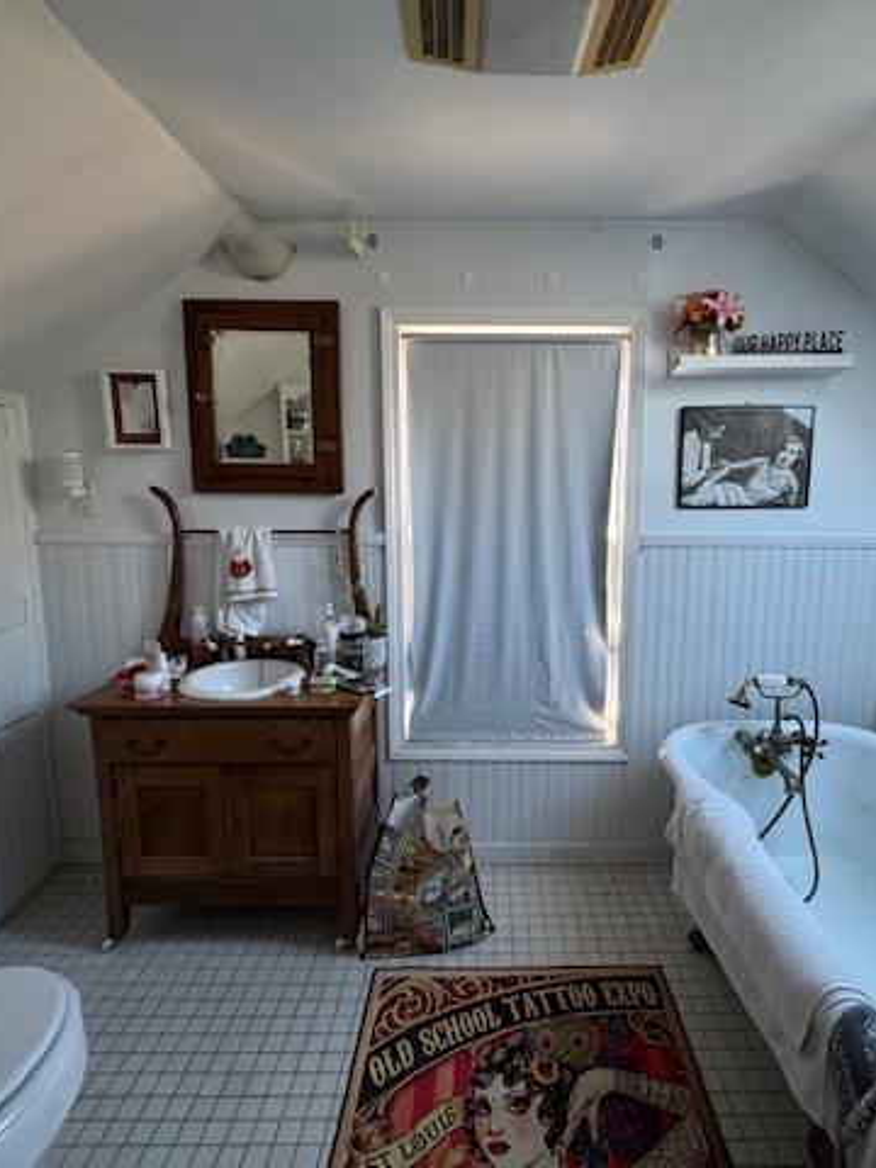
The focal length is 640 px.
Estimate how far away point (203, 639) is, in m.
2.38
